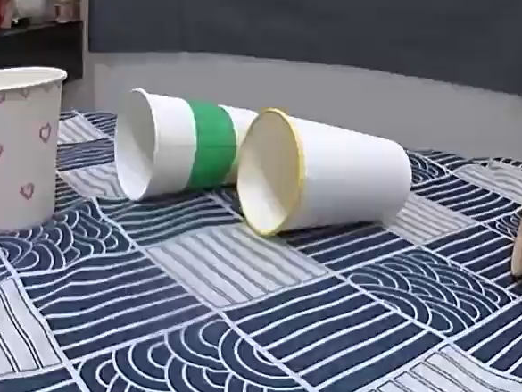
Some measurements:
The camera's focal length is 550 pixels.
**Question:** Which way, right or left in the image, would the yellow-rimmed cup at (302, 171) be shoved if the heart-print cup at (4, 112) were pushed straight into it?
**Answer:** right

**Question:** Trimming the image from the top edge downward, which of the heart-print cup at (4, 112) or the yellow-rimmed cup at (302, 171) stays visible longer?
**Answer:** the yellow-rimmed cup

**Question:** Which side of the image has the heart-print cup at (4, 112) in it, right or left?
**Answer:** left

